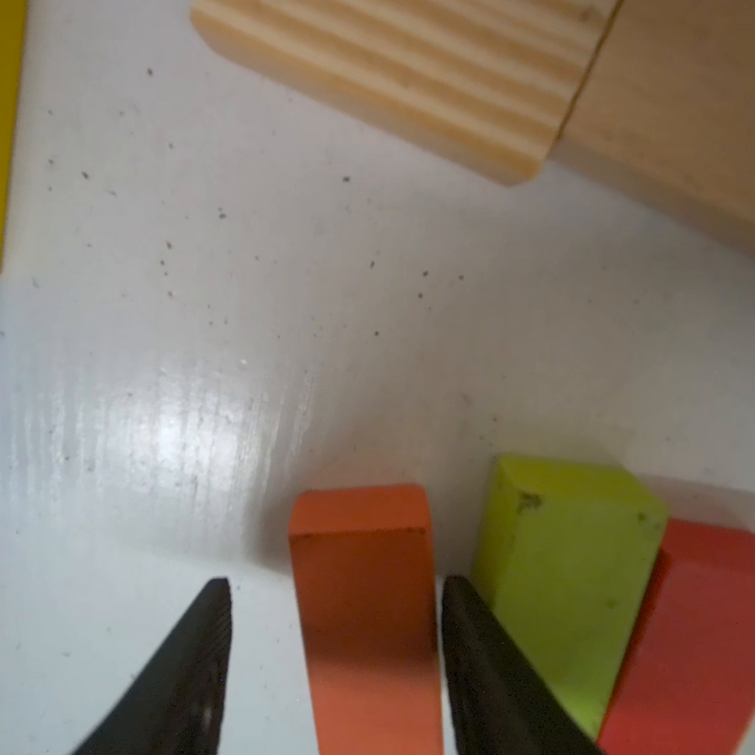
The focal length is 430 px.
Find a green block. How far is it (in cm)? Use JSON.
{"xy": [568, 549], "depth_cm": 8.8}
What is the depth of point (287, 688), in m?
0.12
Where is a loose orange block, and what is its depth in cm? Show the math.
Location: (366, 583)
Edges: (300, 626), (435, 619)
Size in the image = sqrt((435 - 300)**2 + (626 - 619)**2) = 135 px
Physical size ~ 2.7 cm
Depth = focal length * physical size / size in the image = 430 * 2.7 / 135 = 8.6 cm
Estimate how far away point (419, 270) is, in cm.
9.2
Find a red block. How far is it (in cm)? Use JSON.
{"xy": [721, 618], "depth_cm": 9.1}
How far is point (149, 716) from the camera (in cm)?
6.1
